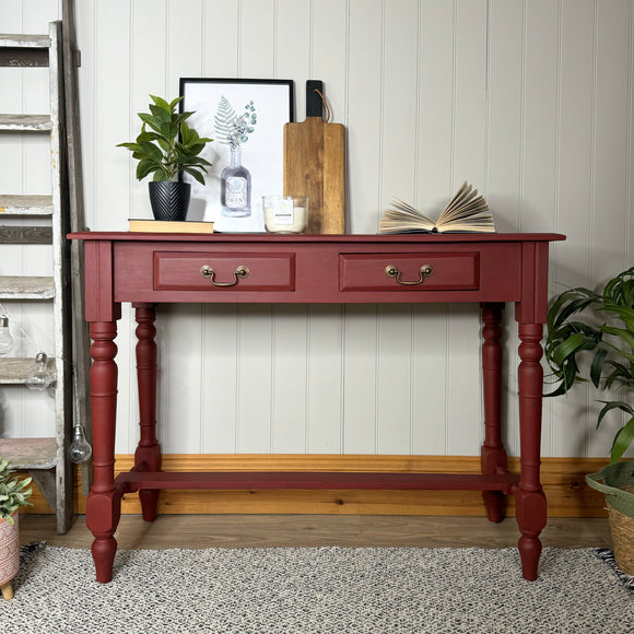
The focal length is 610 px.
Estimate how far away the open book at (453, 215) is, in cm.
172.5
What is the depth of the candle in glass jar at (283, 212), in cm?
174.0
